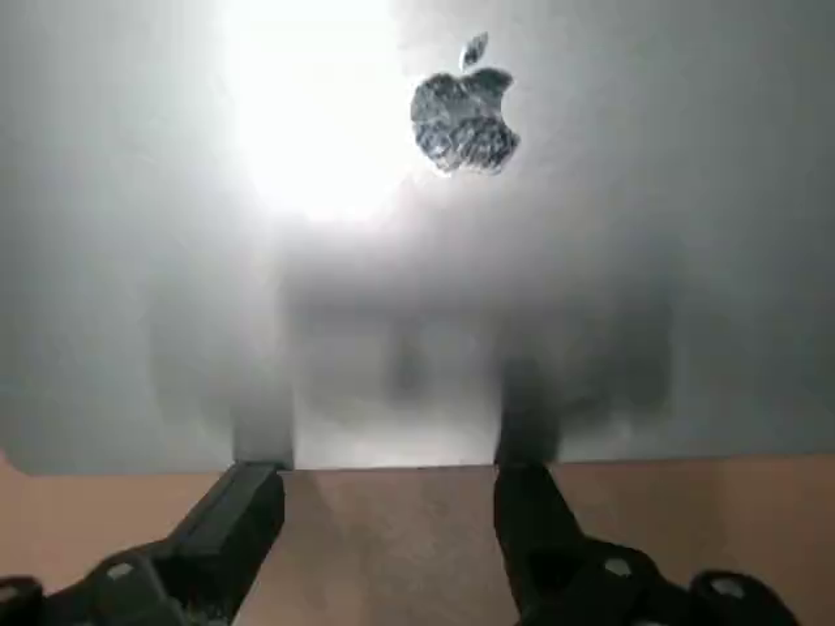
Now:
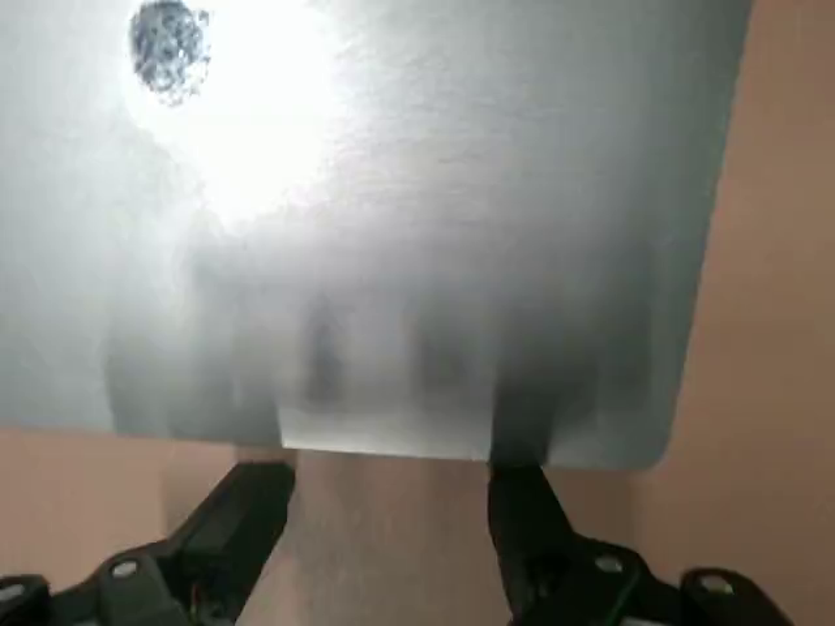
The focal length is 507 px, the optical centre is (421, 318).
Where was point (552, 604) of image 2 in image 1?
on the gripper
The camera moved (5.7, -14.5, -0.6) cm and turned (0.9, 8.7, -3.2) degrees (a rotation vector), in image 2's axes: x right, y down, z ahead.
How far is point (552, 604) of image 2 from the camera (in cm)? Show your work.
In image 1: it moves with the camera, so can't triangulate
Estimated depth ≈ 7.9 cm
